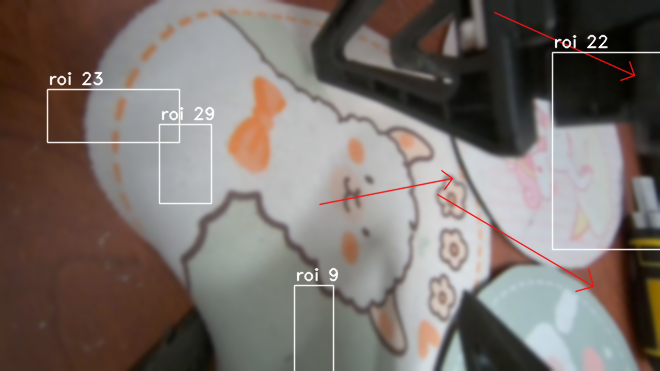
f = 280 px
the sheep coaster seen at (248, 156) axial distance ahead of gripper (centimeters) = 2.7
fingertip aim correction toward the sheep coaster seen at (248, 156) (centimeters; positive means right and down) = [-3.3, -3.8]
